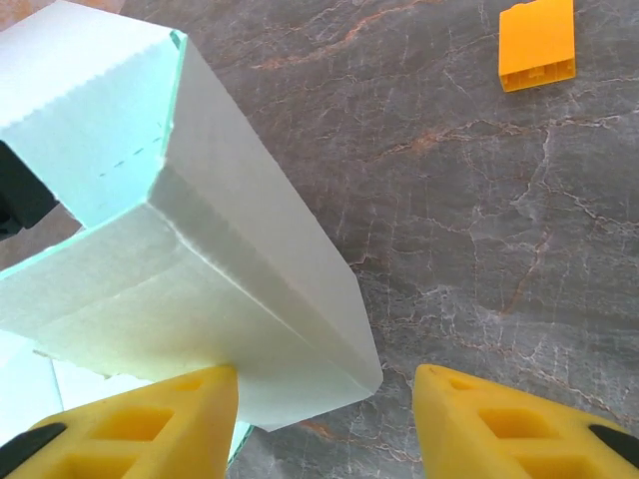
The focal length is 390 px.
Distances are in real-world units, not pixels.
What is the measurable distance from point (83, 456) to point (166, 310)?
25mm

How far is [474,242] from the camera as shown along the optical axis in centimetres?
18.9

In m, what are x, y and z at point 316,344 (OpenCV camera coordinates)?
(-0.002, 0.026, 0.093)

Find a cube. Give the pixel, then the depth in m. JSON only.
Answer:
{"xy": [538, 45], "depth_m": 0.182}

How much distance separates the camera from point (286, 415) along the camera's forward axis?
0.13 metres

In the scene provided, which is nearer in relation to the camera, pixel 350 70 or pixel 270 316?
pixel 270 316

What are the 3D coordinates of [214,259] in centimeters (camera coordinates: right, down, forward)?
(-1.7, 0.4, 6.2)

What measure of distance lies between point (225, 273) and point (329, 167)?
0.20 metres

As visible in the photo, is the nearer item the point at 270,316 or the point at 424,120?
the point at 270,316

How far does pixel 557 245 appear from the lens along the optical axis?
0.17 metres

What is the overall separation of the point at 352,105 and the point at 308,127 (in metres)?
0.04

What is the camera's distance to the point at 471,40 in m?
0.22

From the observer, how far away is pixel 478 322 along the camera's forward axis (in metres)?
0.18

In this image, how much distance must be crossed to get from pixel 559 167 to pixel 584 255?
0.140 feet

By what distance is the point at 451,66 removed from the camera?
0.733 feet

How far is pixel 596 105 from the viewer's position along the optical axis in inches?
6.92

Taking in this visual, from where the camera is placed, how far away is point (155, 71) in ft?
0.25

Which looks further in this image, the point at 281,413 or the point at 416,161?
the point at 416,161
